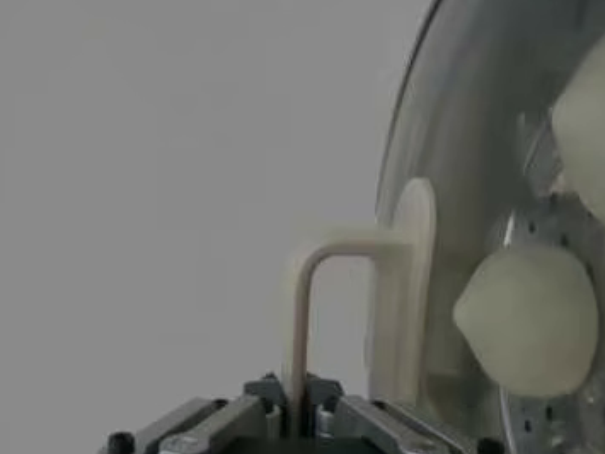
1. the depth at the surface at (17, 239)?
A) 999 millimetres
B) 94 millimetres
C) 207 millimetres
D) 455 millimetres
D)
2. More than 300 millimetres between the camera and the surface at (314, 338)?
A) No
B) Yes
B)
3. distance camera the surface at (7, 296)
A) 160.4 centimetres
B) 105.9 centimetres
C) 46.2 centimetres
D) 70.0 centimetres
C)
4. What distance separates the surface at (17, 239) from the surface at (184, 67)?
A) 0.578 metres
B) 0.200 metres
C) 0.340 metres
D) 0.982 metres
B)
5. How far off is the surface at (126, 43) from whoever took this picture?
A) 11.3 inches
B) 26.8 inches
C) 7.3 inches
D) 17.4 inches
D)
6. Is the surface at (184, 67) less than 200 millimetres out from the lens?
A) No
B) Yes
A)
